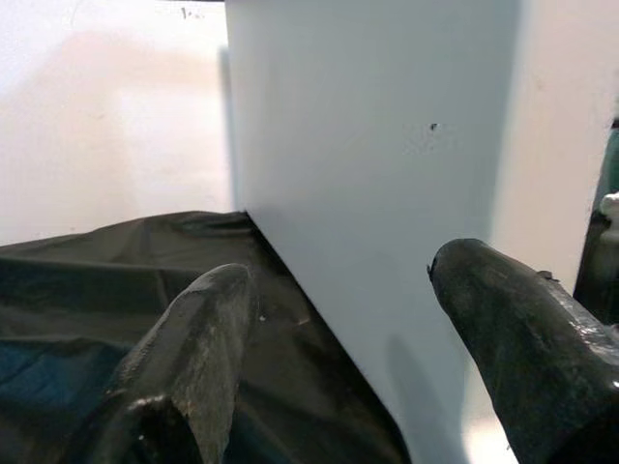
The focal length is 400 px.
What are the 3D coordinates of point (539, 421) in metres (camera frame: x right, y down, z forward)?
(0.037, 0.031, 0.064)

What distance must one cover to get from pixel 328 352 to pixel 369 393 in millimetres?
51

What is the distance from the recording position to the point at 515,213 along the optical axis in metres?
0.129

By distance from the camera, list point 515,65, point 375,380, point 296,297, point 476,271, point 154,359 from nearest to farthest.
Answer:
point 154,359, point 476,271, point 515,65, point 375,380, point 296,297

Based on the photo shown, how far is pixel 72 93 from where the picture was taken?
0.574 metres

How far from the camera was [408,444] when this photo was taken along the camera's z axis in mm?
217

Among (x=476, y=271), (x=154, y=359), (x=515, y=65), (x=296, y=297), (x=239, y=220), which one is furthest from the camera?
(x=239, y=220)

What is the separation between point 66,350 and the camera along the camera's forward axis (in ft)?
0.944

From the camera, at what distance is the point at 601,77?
120 mm

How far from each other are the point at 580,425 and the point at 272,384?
23.2cm

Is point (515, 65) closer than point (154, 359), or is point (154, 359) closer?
point (154, 359)

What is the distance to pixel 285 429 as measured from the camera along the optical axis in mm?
231

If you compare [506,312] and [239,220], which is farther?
[239,220]

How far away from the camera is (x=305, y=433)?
228 millimetres

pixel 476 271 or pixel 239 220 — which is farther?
pixel 239 220

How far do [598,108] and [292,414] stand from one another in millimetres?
217

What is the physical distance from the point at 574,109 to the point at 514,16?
0.035 m

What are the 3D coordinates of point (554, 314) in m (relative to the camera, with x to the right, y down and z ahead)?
(0.040, 0.014, 0.065)

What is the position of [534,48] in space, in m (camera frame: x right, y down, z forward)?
(0.063, -0.053, 0.112)

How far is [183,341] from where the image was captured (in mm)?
66

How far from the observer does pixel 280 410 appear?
0.245 m

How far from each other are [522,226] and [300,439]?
17.0 centimetres
